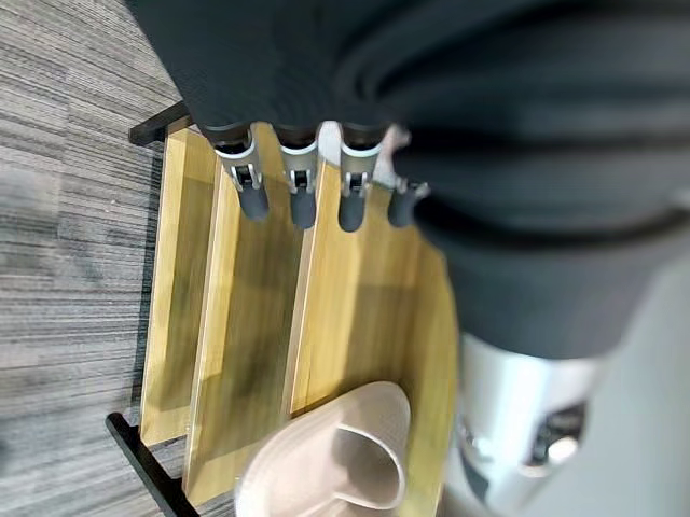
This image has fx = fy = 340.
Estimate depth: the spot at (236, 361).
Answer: 450 mm
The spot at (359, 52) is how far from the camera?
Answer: 53 mm
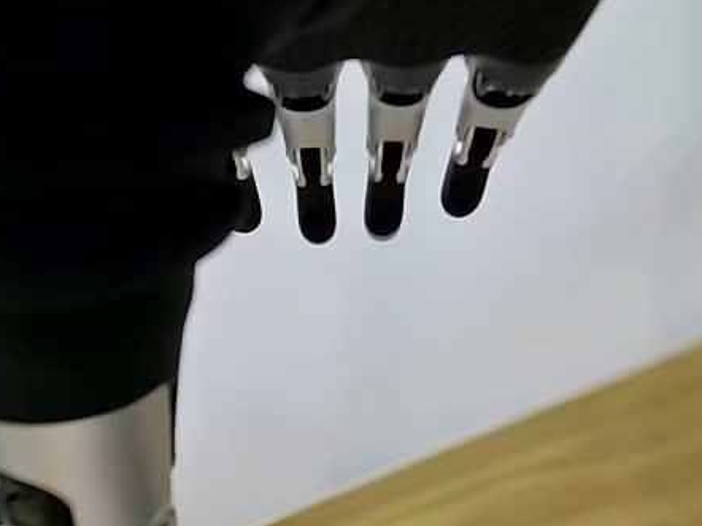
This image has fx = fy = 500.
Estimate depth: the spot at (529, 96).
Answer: 120 mm
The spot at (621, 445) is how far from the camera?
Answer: 157 mm
